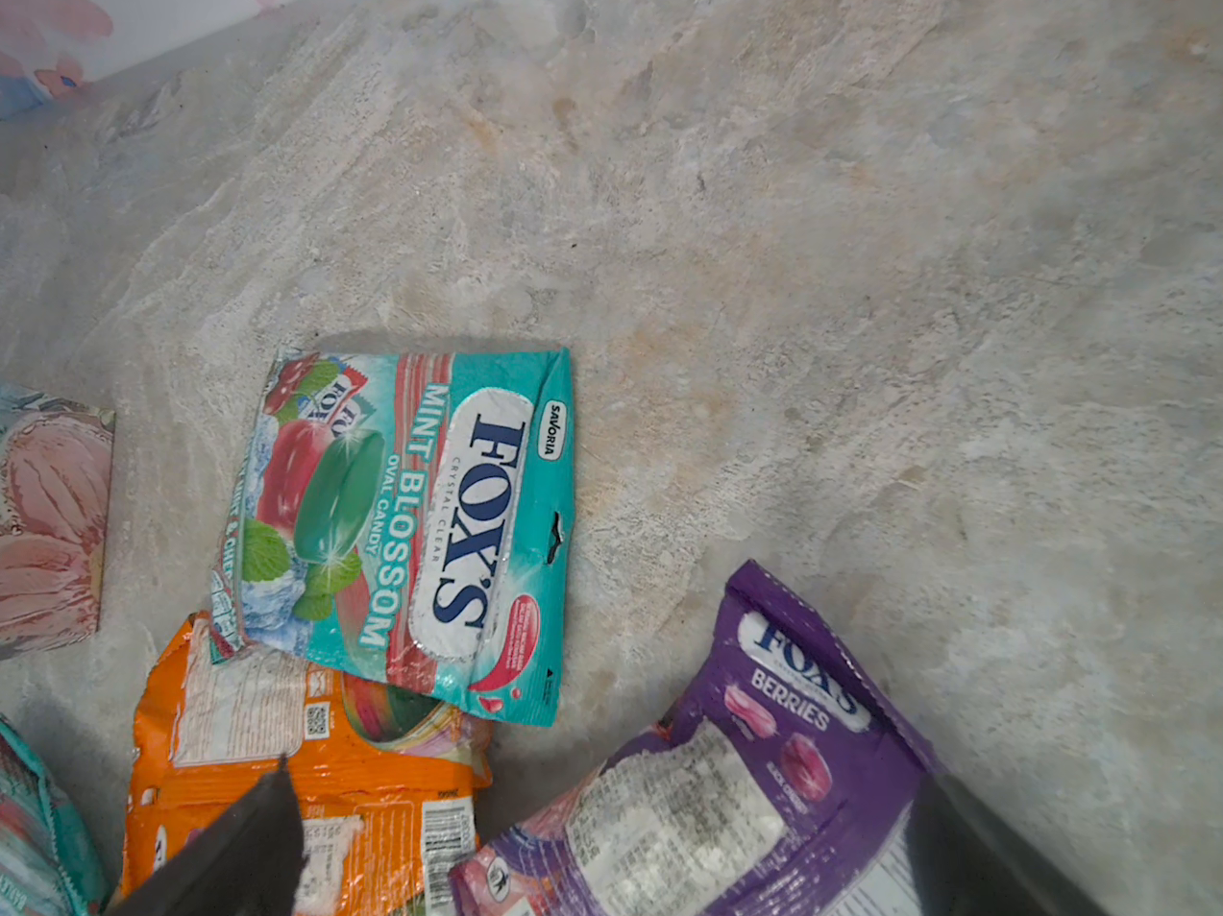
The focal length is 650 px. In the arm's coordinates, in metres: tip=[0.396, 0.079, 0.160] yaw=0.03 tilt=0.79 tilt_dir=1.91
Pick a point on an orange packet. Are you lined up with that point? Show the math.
Orange packet: at (384, 752)
Where the gripper would land, going straight down: (713, 716)
Error right in the image ~ -0.116 m
Error up in the image ~ -0.013 m
Image right, in the arm's axes = (cos(yaw), sin(yaw)) = (cos(0.03), sin(0.03)) = (1.000, 0.030)
Image up, in the arm's axes = (-sin(yaw), cos(yaw)) = (-0.030, 1.000)
Move = error right * image right + error up * image up = -0.116 * (1.000, 0.030) + (-0.013) * (-0.030, 1.000) = (-0.116, -0.016) m
Goal = tip + move = (0.396, 0.079) + (-0.116, -0.016) = (0.280, 0.063) m
Distance to move = sqrt((-0.116)**2 + (-0.016)**2) = 0.117 m
Lined up (within 0.02 m)? 0.117 >= 0.02, so no
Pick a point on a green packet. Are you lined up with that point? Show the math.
Green packet: at (391, 565)
Where the gripper would land, going straight down: (713, 716)
Error right in the image ~ -0.114 m
Error up in the image ~ 0.048 m
Image right, in the arm's axes = (cos(yaw), sin(yaw)) = (cos(0.03), sin(0.03)) = (1.000, 0.030)
Image up, in the arm's axes = (-sin(yaw), cos(yaw)) = (-0.030, 1.000)
Move = error right * image right + error up * image up = -0.114 * (1.000, 0.030) + 0.048 * (-0.030, 1.000) = (-0.115, 0.045) m
Goal = tip + move = (0.396, 0.079) + (-0.115, 0.045) = (0.281, 0.124) m
Distance to move = sqrt((-0.115)**2 + 0.045**2) = 0.123 m
Lined up (within 0.02 m)? 0.123 >= 0.02, so no
